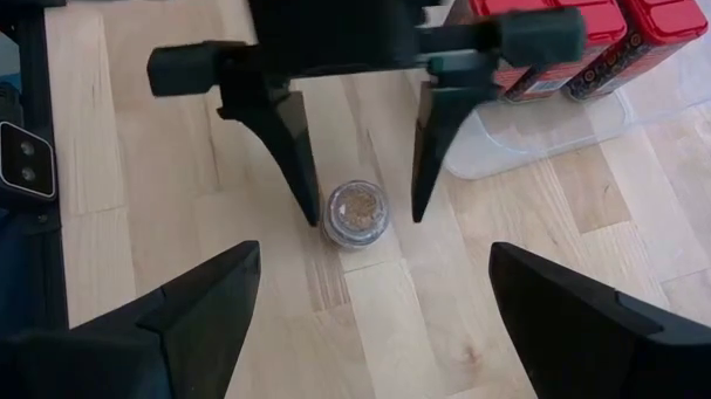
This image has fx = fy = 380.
**Left or right: which lateral move takes the gripper toward the red spice box at <663, 16>?**
Right.

**Which side is the red spice box at <663, 16> on compared to the small round spice jar in the image, right or left?**
Right.

**Would the fingertips overshoot the level of the red spice box at <663, 16> were the gripper moved 8.8 cm forward along its axis? Reply YES or NO.**
NO.

